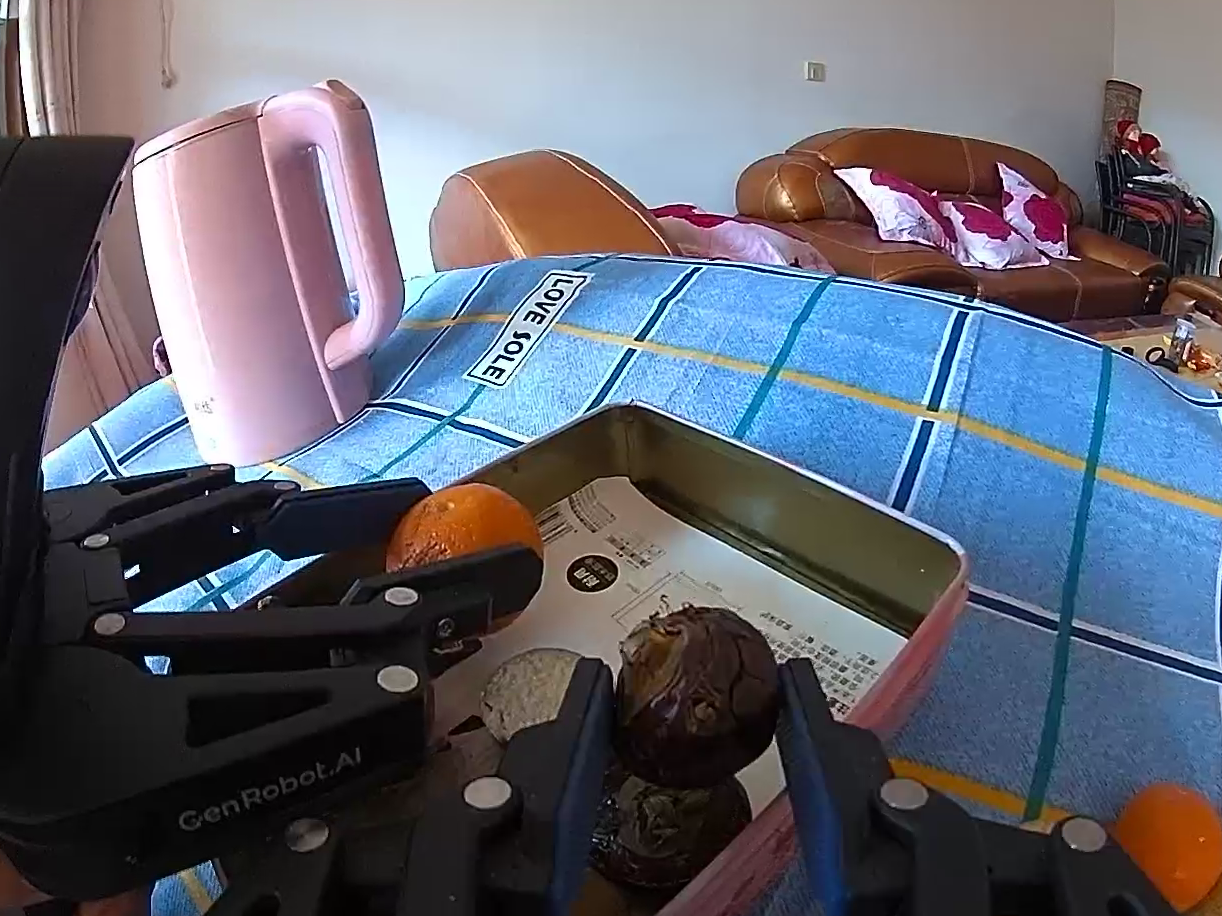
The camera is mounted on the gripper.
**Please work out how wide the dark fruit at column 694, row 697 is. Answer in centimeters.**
Maybe 3.0 cm.

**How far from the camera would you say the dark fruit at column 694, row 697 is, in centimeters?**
10.4 cm, roughly.

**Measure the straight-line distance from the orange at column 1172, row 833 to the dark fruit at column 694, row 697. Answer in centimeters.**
My estimate is 13.1 cm.

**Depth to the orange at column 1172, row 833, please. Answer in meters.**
About 0.103 m.

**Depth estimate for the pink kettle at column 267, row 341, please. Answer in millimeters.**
Roughly 284 mm from the viewpoint.

